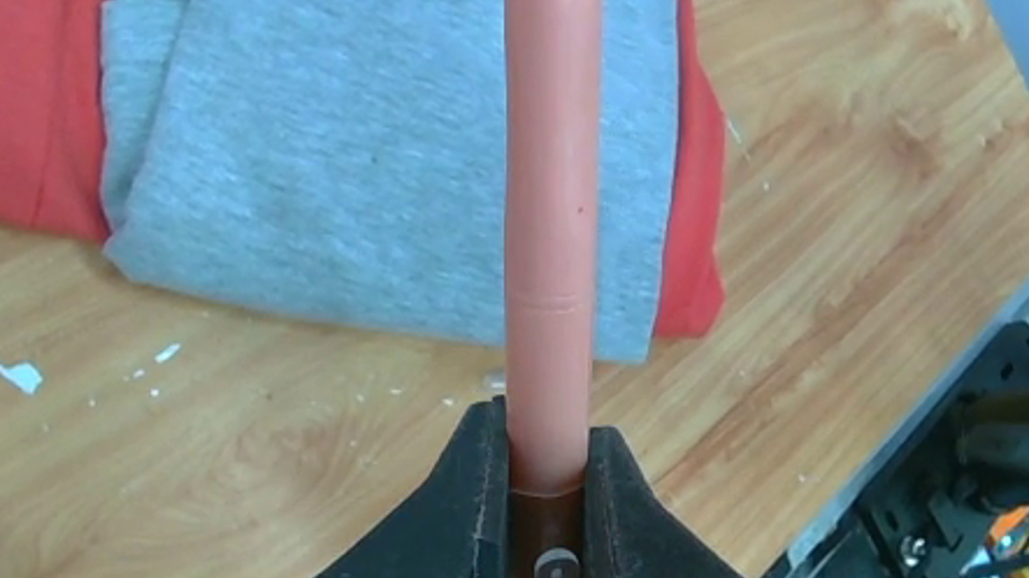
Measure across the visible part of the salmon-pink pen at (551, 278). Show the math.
True size ≈ 1.1 cm
Edge pixels: (505, 278), (593, 278)
Size in the image = 593 − 505 = 88 px
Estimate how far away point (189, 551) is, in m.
0.282
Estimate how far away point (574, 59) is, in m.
0.097
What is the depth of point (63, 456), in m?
0.268
